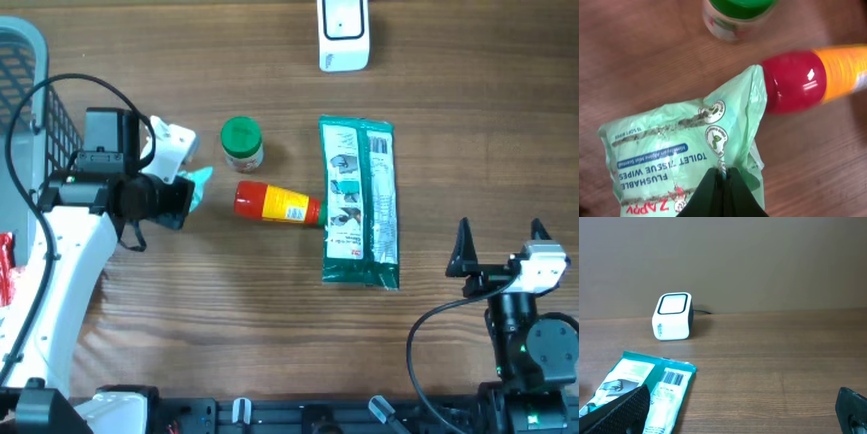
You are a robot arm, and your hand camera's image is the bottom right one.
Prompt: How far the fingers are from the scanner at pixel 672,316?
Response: around 16.7 inches

